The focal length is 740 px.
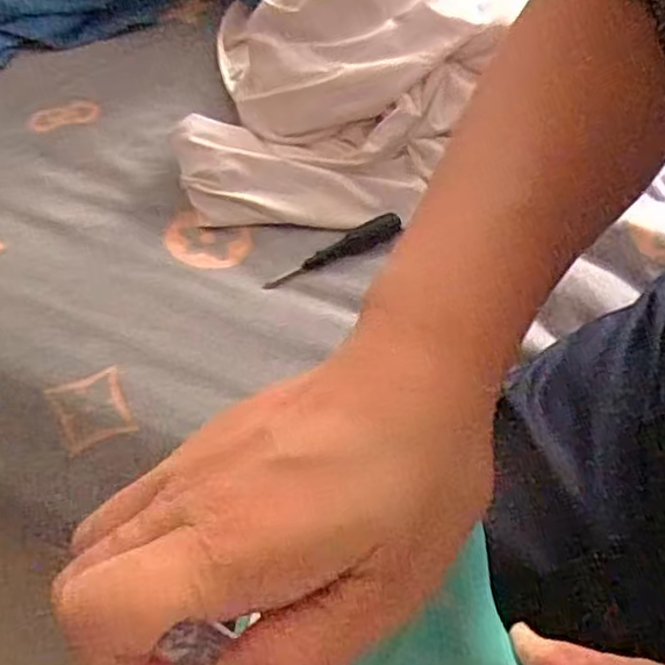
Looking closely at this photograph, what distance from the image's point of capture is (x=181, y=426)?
45.5cm

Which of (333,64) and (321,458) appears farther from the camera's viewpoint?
(333,64)

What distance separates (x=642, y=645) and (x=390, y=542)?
169 mm

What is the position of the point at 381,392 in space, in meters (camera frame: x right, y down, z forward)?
(0.013, 0.016, 0.206)

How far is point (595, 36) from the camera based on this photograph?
25.2cm

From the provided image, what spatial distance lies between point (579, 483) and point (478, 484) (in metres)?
0.149

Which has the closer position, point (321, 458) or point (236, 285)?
point (321, 458)

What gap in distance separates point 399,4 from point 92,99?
25.2 centimetres

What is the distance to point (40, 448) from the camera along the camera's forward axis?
1.556 ft

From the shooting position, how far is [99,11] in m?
0.611

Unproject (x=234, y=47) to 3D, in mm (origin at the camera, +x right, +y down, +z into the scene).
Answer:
(-83, -239, 602)

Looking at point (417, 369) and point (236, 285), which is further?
point (236, 285)

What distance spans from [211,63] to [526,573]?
45.4cm

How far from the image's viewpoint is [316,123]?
20.73 inches

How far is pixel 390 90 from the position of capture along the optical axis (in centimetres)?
51.6

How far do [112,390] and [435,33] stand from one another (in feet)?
1.076

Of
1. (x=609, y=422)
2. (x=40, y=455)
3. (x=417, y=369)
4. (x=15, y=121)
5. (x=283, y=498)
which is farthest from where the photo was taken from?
(x=15, y=121)

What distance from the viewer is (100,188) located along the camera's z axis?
540 mm

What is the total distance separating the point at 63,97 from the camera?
581mm

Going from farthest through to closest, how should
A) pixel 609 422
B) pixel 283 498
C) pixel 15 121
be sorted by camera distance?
1. pixel 15 121
2. pixel 609 422
3. pixel 283 498

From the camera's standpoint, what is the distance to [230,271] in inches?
19.94

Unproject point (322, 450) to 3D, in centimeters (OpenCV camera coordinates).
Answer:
(-0.3, 3.0, 19.7)

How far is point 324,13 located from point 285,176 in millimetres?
122
